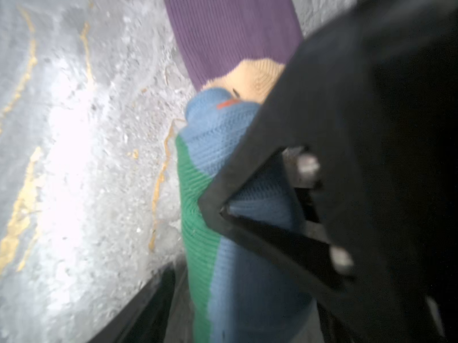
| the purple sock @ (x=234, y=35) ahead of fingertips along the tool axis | 0.09 m |
